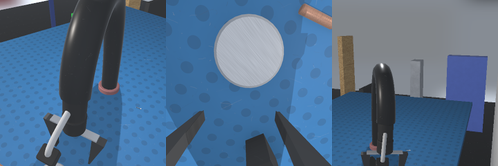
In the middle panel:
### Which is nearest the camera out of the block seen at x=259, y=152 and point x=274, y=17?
point x=274, y=17

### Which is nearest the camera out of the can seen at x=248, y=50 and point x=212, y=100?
the can seen at x=248, y=50

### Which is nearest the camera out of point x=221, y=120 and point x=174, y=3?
point x=174, y=3

